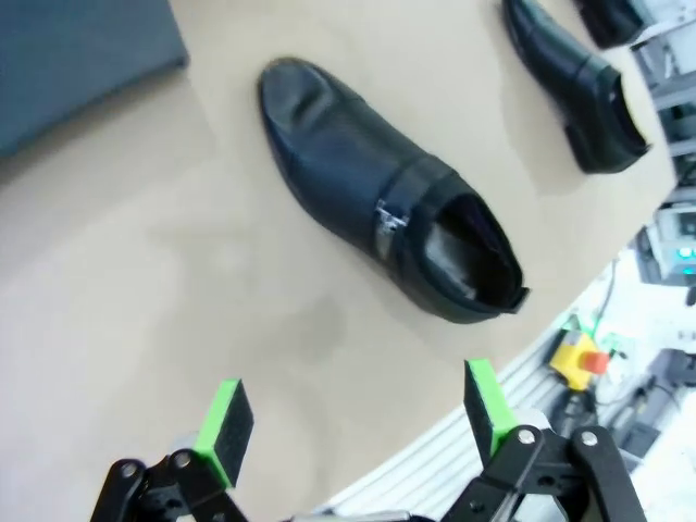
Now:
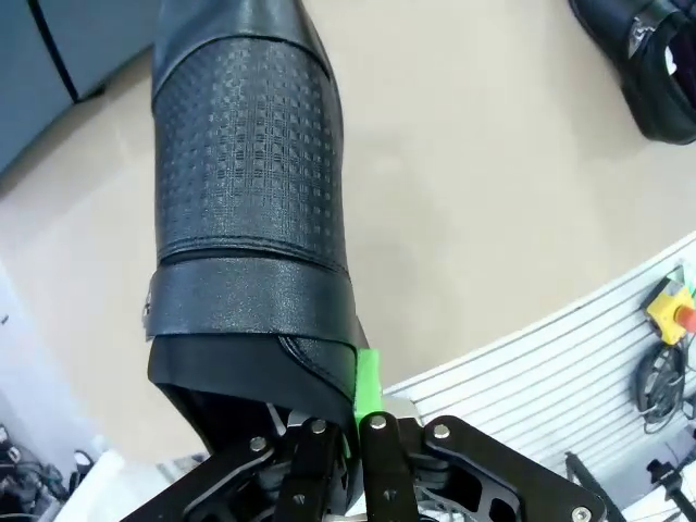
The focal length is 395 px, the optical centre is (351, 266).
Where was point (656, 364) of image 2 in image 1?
[567, 411]
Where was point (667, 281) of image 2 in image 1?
[564, 332]
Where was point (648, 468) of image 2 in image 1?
hidden
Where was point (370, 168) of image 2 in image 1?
[265, 278]
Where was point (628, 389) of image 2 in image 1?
hidden
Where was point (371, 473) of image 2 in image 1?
on the gripper
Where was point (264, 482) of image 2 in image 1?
on the gripper
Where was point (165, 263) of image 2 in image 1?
on the gripper
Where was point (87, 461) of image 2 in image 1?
out of view
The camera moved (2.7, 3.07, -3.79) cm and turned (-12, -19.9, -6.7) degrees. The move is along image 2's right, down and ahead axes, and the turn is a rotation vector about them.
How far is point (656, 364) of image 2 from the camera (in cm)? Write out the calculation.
Match in image 1: (567, 411)
Lens distortion: too large to triangulate
Depth ~ 52.9 cm
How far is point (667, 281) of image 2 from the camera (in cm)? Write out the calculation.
Match in image 1: (564, 332)
Lens distortion: too large to triangulate
Depth ~ 51.1 cm
